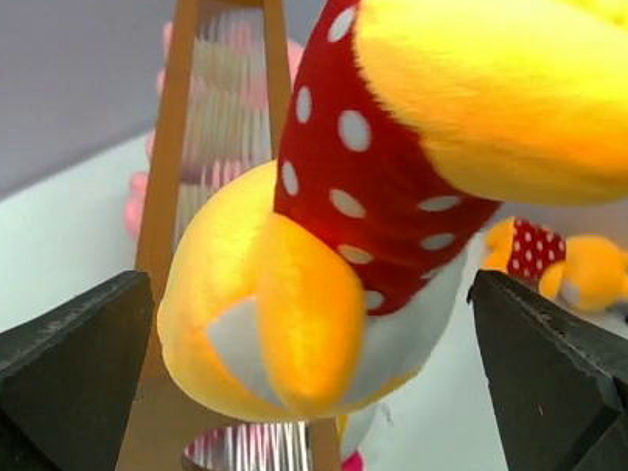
[request] Any idea how far the spot at column 568, row 5 is from the spot at column 16, row 375? I need it in inches. Round it. Number only.
[reply] 4
[request] Tell me how far into the scene the spot at column 397, row 210 sits, measured from the camera. I need it in inches. Round it. Number only.
[reply] 5
[request] Between the spot at column 293, row 25 and the spot at column 128, row 2, what's the distance? I need it in inches. Round it. Number only.
[reply] 13
